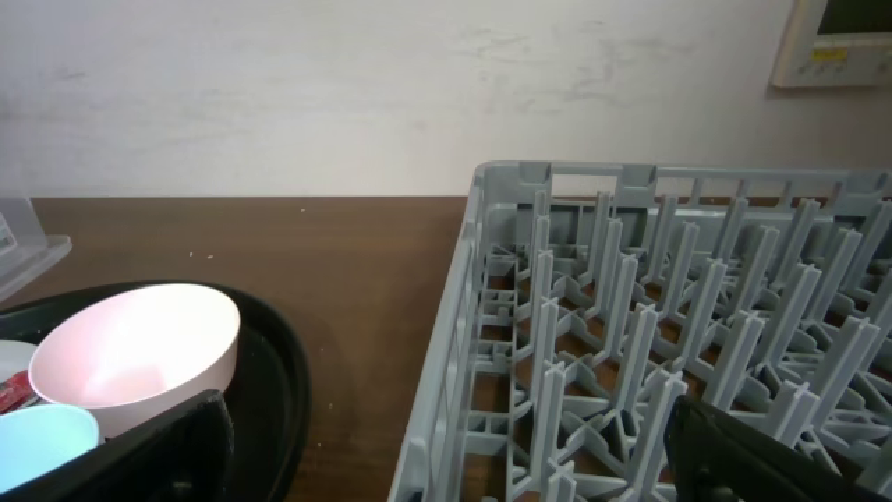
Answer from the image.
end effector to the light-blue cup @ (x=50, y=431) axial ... 8.1 cm
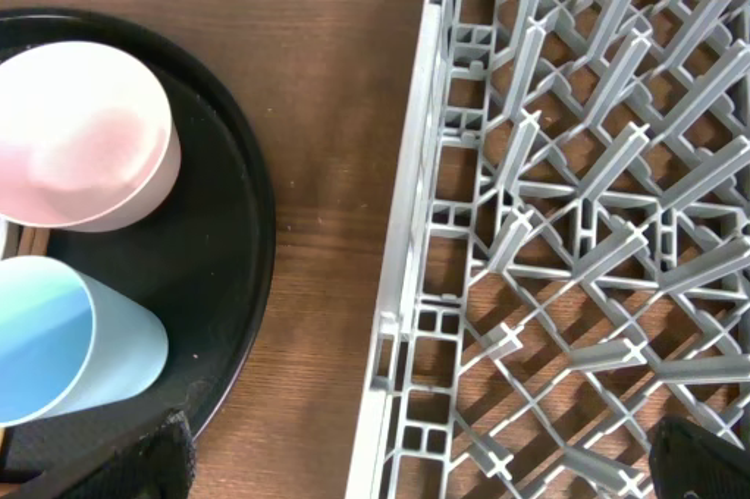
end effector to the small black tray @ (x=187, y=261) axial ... 21.1 cm
